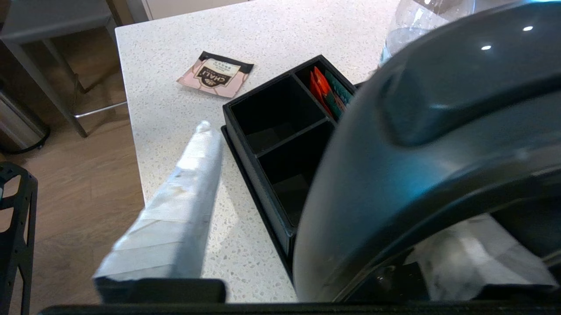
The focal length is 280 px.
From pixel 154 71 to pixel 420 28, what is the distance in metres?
0.388

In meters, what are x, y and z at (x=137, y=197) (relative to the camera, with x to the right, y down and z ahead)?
(-0.618, 0.156, 1.211)

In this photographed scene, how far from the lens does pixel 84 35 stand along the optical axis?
6.765 feet

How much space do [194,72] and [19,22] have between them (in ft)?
4.183

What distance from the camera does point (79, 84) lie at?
162.7cm

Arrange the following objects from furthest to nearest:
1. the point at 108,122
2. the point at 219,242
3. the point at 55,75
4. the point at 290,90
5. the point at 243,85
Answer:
the point at 55,75 > the point at 108,122 > the point at 243,85 > the point at 290,90 > the point at 219,242

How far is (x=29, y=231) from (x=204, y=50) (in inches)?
13.85

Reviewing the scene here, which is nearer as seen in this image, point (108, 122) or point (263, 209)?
point (263, 209)

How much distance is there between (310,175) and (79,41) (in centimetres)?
243.3

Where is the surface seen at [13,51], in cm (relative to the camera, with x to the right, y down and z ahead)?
(-107.8, -44.0, 112.9)

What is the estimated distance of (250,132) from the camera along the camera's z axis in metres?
0.341

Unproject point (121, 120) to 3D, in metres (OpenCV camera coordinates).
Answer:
(-0.861, -0.220, 1.512)

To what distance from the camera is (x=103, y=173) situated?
130.4cm

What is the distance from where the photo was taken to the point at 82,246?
1093 mm

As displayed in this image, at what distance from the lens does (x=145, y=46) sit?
495mm

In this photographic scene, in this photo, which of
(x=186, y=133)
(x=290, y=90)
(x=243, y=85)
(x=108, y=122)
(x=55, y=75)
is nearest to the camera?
(x=290, y=90)

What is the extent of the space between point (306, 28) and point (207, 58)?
0.204 m

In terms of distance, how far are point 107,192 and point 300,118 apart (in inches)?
48.31

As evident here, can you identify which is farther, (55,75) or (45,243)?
(55,75)

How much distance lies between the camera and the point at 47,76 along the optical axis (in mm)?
1766

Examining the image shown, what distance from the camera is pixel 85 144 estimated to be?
4.676 feet

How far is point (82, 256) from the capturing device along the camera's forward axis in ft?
3.505
